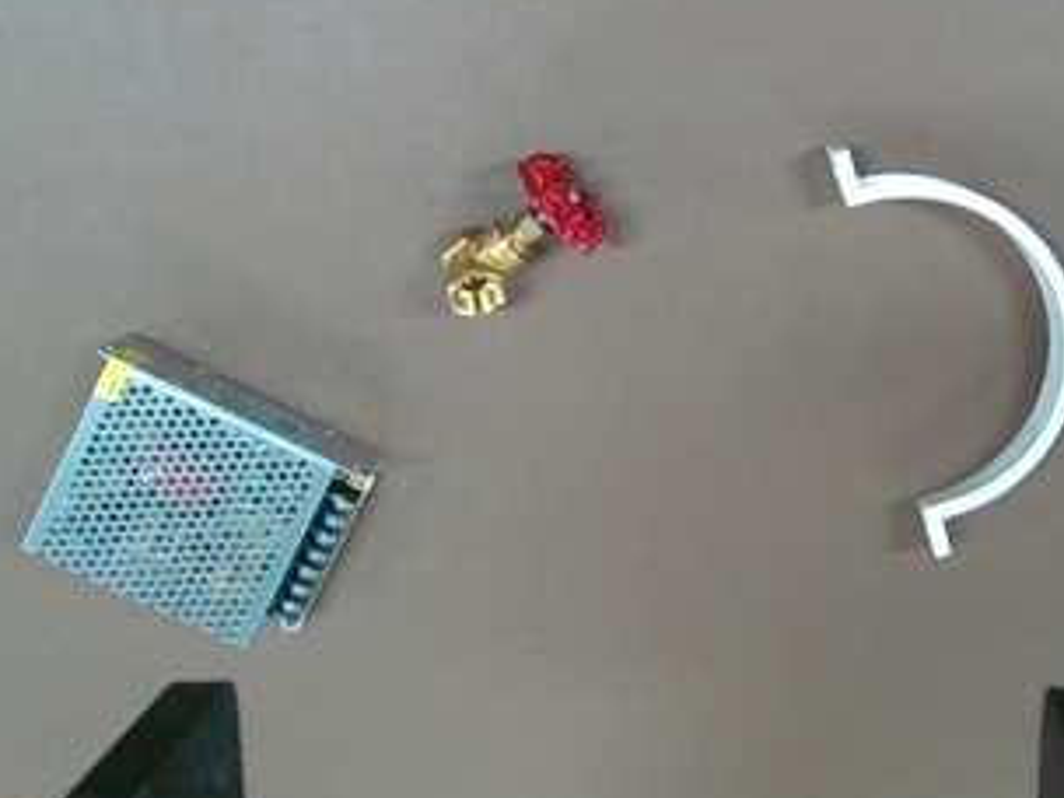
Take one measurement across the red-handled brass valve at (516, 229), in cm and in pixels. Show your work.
Actual size ≈ 7.4 cm
Edge pixels: (447, 273), (584, 188)
Size in pixels = √((584 − 447)² + (273 − 188)²) = 161 px
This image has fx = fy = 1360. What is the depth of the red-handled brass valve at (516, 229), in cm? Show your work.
Distance = focal length × actual size / size in pixels = 1360 × 7.4 / 161 = 62.5 cm
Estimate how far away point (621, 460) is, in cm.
64.5
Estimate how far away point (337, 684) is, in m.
0.654
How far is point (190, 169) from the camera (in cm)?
61.3
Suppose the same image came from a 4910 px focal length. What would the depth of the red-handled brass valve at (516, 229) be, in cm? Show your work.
Distance = focal length × actual size / size in pixels = 4910 × 7.4 / 161 = 225.7 cm
